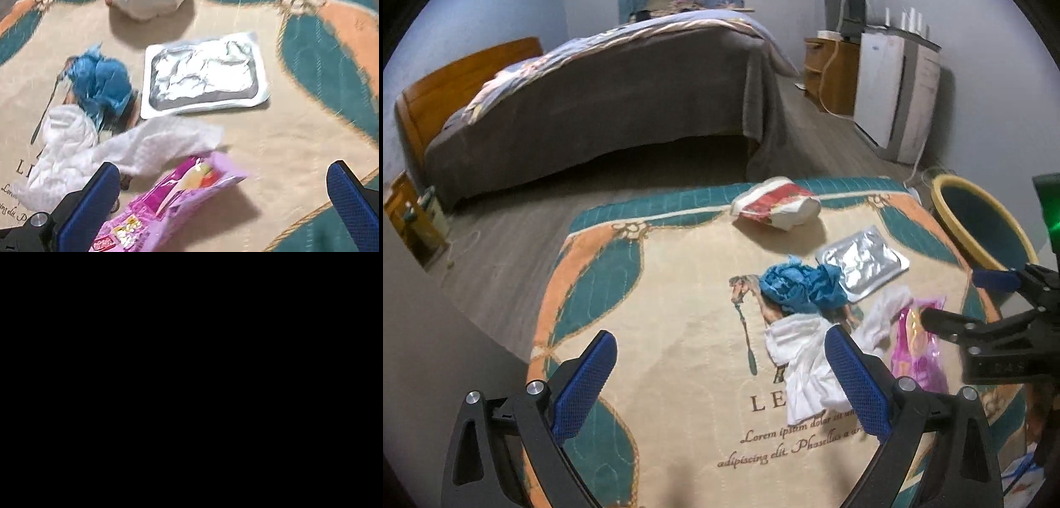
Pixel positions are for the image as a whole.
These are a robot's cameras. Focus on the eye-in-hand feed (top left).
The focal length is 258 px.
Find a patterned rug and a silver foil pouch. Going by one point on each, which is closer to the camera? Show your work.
Patterned rug: at (310, 135), depth ~ 16.7 cm
Silver foil pouch: at (204, 81), depth ~ 18.9 cm
Comparison: 16.7 < 18.9
Closer: patterned rug
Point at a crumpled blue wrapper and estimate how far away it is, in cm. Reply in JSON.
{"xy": [103, 81], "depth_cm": 16.9}
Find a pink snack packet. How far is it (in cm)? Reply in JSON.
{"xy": [152, 231], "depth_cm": 12.5}
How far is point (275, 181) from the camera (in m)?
0.154
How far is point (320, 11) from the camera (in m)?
0.227
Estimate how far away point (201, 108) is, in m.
0.184
